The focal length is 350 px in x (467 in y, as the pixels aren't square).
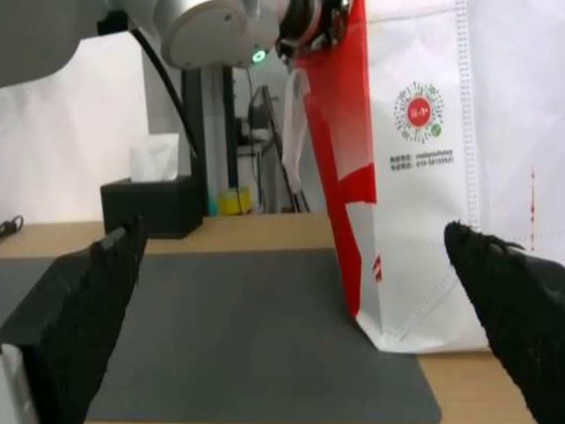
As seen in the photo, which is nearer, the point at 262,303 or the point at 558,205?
the point at 558,205

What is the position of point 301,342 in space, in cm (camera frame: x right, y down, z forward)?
(2.3, 12.0, 43.4)

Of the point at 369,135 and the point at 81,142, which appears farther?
the point at 81,142

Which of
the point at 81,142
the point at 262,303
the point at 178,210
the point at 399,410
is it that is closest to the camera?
the point at 399,410

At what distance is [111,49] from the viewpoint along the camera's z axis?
36.81 inches

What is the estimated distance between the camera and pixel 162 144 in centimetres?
86.3

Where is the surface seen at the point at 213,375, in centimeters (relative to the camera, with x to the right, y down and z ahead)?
(-7.6, 13.6, 38.4)

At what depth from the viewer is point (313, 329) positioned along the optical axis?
1.506ft

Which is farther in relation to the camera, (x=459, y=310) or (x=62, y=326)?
(x=459, y=310)

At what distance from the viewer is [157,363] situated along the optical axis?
1.331 ft

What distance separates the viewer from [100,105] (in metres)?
0.958

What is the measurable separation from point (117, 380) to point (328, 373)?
9.20 inches

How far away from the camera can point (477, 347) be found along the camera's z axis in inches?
15.24

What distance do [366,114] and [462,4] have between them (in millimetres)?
121

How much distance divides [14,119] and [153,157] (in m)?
0.471

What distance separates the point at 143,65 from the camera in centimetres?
94.1

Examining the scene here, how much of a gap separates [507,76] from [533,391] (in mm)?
331

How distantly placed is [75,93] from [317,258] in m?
0.768

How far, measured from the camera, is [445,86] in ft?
1.198

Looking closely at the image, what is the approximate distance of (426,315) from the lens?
1.265 feet

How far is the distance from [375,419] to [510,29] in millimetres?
306

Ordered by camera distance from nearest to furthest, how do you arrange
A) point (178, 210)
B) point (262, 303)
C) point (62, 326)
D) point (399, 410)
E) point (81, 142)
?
1. point (62, 326)
2. point (399, 410)
3. point (262, 303)
4. point (178, 210)
5. point (81, 142)

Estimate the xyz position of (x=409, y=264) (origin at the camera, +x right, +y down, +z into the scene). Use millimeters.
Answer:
(135, 42, 381)
